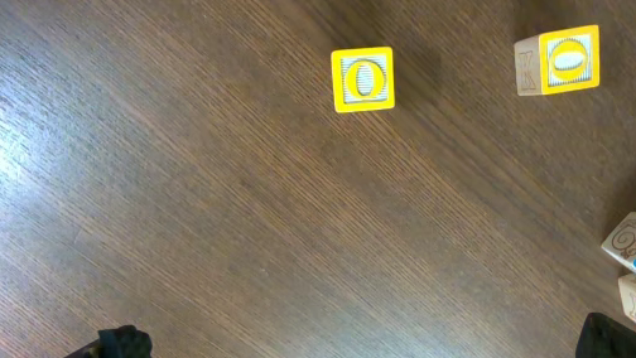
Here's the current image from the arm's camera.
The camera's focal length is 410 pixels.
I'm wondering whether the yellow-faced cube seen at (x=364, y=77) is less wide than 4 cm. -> yes
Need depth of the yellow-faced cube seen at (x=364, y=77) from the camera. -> 8.1 in
